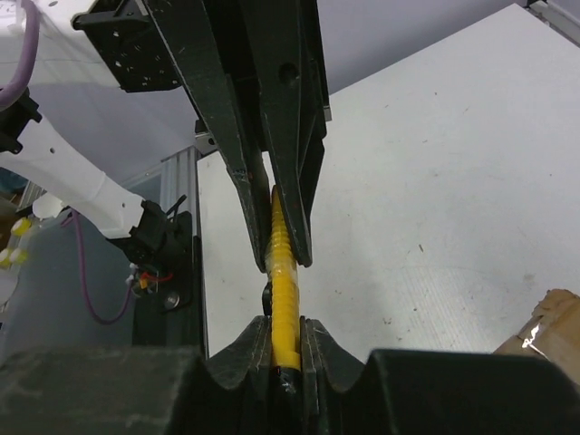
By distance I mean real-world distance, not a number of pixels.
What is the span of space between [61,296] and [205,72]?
0.792 meters

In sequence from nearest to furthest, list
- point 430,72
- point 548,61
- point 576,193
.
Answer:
point 576,193 < point 548,61 < point 430,72

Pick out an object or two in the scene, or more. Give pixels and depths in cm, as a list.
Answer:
- cutter [283,263]: 14.2 cm

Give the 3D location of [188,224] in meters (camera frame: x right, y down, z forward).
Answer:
(-0.189, 0.015, 0.681)

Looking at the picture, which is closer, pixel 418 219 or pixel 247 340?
pixel 247 340

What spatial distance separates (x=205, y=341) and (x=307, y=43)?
1.650 ft

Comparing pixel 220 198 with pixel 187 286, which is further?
pixel 220 198

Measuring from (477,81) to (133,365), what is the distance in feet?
2.253

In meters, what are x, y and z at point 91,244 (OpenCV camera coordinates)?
(-0.446, 0.063, 0.802)

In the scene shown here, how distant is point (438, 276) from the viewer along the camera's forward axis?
455 mm

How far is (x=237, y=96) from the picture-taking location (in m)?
0.145

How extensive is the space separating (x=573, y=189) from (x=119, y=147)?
836 millimetres

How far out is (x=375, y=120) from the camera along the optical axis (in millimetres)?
639

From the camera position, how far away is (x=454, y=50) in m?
0.649

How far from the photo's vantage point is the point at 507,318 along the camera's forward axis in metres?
0.400

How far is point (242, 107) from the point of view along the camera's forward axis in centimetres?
14.7

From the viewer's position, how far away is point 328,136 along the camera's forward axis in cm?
66.7

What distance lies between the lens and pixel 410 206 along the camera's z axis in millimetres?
522
